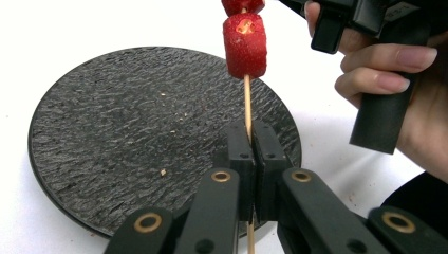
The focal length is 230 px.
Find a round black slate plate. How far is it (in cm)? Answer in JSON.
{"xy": [132, 116], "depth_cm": 19.2}
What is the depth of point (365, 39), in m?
0.15
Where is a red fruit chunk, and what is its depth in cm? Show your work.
Position in the image: (243, 32)
Edge pixels: (225, 47), (265, 44)
Size in pixels = √((265 - 225)² + (47 - 44)²) = 40 px
Actual size ≈ 1.8 cm
Depth = focal length · actual size / size in pixels = 230 · 1.8 / 40 = 10.3 cm
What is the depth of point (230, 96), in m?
0.24
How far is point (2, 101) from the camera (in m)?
0.18
